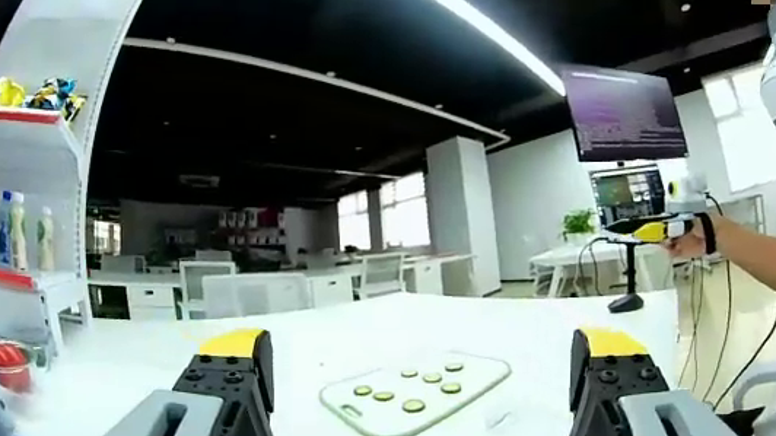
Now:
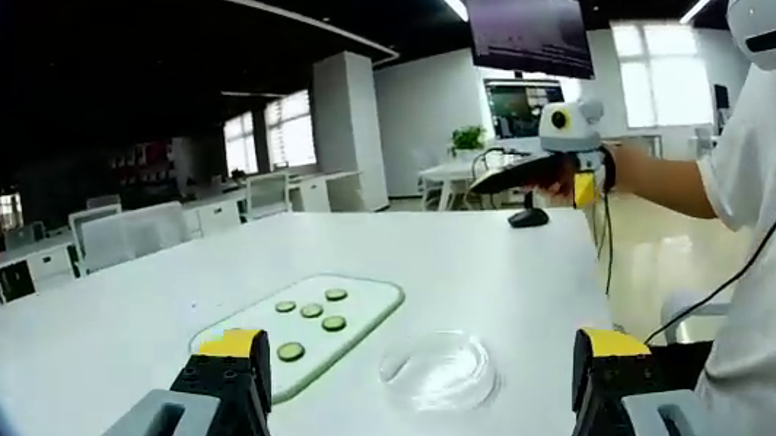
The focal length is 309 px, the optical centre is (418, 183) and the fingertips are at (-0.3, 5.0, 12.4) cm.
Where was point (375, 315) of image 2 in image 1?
[486, 384]
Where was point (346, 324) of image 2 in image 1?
[461, 389]
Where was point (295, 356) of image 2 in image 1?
[416, 409]
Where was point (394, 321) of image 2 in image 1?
[502, 389]
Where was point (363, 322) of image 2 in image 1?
[476, 389]
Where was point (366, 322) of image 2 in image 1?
[478, 389]
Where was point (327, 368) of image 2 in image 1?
[441, 419]
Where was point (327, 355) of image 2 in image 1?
[443, 410]
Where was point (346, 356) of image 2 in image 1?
[458, 412]
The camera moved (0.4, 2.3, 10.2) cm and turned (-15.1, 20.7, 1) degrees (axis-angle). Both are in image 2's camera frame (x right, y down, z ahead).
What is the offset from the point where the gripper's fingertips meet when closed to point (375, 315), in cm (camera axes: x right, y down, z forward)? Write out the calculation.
Match in image 1: (486, 384)
Lens distortion: too large to triangulate
Estimated depth ~ 36.0 cm
Right of the camera ~ -5.4 cm
Down from the camera ~ 16.6 cm
Offset = (right, down, depth) - fingertips = (-5.4, 16.6, 36.0) - (-0.3, 5.0, 12.4) = (-5.1, 11.6, 23.6) cm
Would the fingertips close on that exact spot? no
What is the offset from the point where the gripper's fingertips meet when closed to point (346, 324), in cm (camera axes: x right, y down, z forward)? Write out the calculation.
Match in image 1: (461, 389)
Lens distortion: too large to triangulate
Estimated depth ~ 34.2 cm
Right of the camera ~ -8.8 cm
Down from the camera ~ 17.2 cm
Offset = (right, down, depth) - fingertips = (-8.8, 17.2, 34.2) - (-0.3, 5.0, 12.4) = (-8.5, 12.2, 21.8) cm
Would the fingertips close on that exact spot? no
